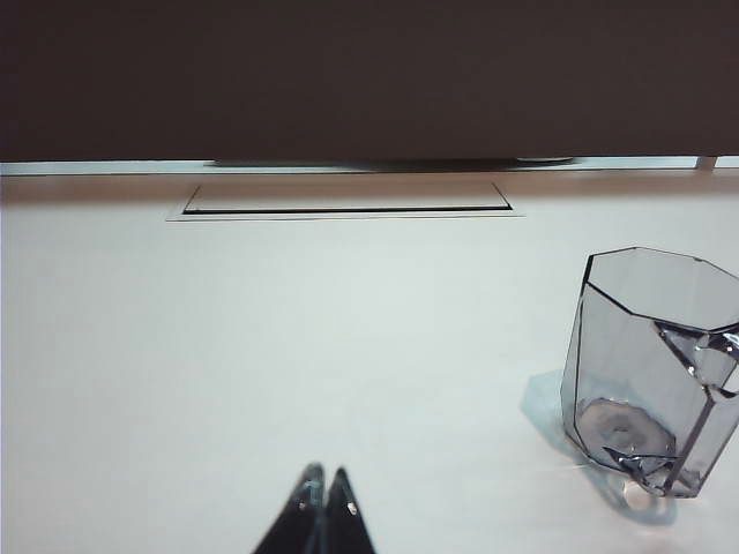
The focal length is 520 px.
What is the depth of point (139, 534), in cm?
25.3
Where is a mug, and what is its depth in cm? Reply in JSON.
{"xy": [652, 372], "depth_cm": 23.4}
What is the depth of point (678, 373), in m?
0.222
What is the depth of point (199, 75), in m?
0.627
